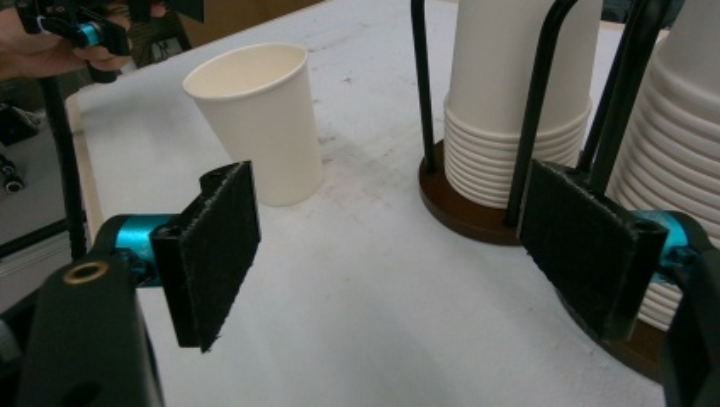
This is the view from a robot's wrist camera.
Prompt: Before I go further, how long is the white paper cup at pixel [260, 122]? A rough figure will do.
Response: 11 centimetres

